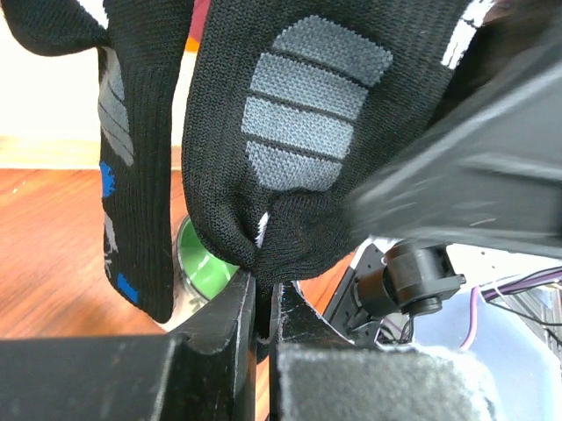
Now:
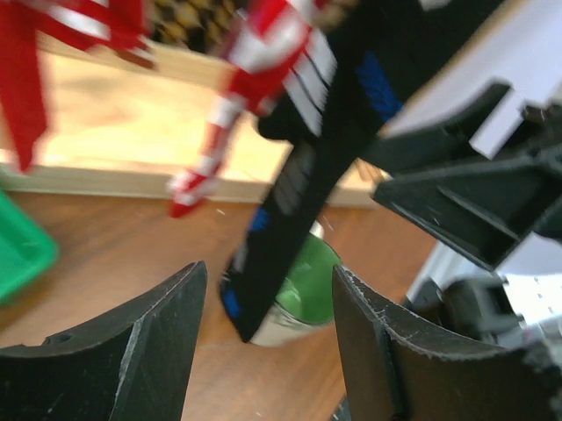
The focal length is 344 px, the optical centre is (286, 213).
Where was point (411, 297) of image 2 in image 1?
[355, 266]
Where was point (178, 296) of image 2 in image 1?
on the gripper
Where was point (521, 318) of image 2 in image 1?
[462, 281]
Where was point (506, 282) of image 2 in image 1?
[449, 242]
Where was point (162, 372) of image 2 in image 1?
on the gripper
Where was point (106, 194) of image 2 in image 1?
out of view
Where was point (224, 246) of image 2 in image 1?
hidden
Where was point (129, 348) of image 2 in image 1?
on the gripper
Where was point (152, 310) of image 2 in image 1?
on the gripper
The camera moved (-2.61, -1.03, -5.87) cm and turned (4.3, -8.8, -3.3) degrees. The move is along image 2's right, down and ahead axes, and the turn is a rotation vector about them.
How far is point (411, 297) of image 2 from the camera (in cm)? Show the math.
Same point in image 1: (355, 266)
Lens distortion: small
With the camera's turn undone = (355, 266) rotated by (-4.3, 8.8, 3.3) degrees = (410, 302)
Shift in y = 302 - 297 = 5 px, too small to triangulate
Estimated depth ≈ 56.7 cm
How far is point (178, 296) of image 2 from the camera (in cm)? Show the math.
Same point in image 1: it moves with the camera, so can't triangulate
Estimated depth ≈ 10.8 cm
